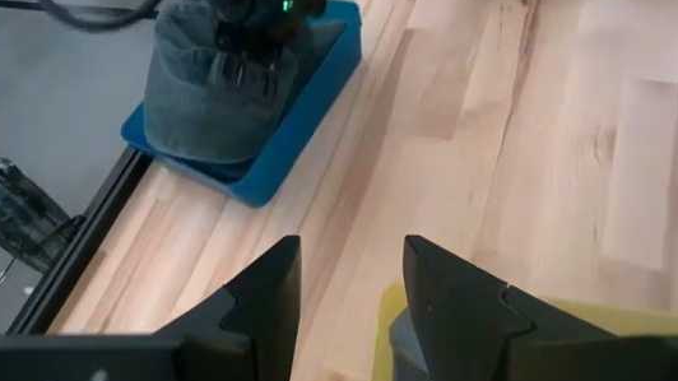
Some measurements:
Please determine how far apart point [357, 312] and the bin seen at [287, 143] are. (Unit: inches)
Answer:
7.1 inches
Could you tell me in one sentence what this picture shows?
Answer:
A black two-fingered gripper hovers over a light wooden tabletop, with a blue bin holding a grey item near the top left and part of a yellow bin at the bottom right.
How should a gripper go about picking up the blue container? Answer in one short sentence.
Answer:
Pinch one of its raised side walls and lift slowly, keeping it level so the contents don't spill.
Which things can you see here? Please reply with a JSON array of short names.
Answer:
["wooden tabletop", "blue bin", "grey item in the blue bin", "yellow bin", "grey item in the yellow bin", "black gripper fingers", "dark cable", "black table edge"]
